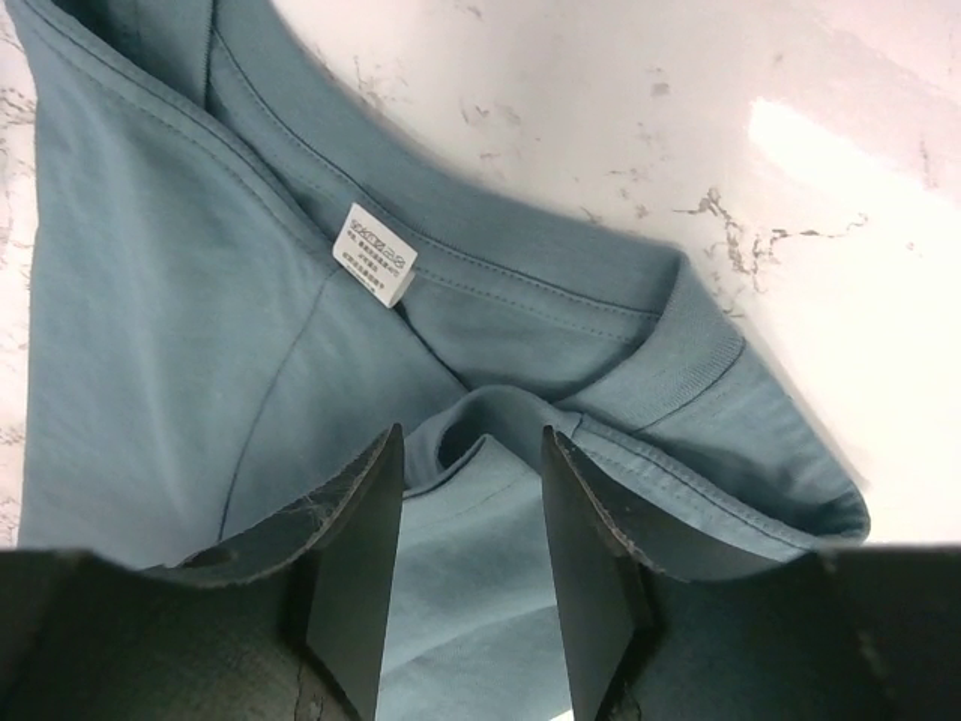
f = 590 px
<question>I'm trying to figure out the layout here. Is the white label at (x=376, y=256) on the left or the right of the cloth at (x=215, y=367) in the photo?</question>
<answer>right</answer>
<question>Determine whether the white label at (x=376, y=256) is down or up from the cloth at (x=215, y=367) in the image.</question>
<answer>up</answer>
